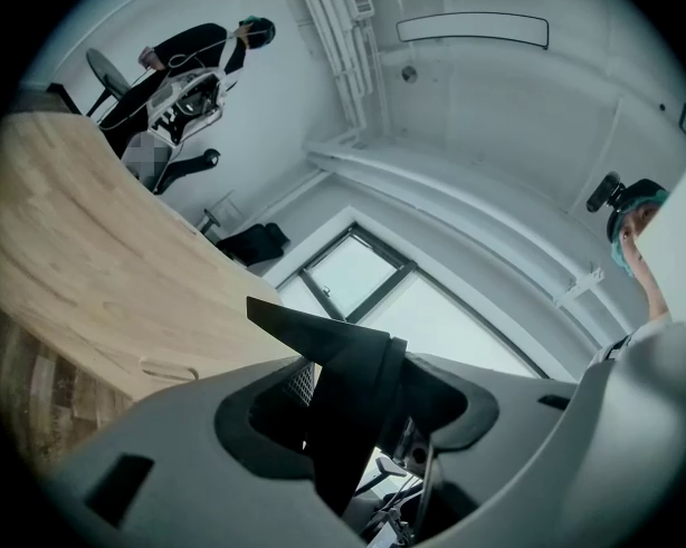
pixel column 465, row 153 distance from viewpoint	149 centimeters
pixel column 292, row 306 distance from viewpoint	184 centimeters
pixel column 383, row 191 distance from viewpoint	148 centimeters
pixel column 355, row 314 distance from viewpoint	151 centimeters
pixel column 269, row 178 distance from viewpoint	208 centimeters
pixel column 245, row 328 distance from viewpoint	54 centimeters
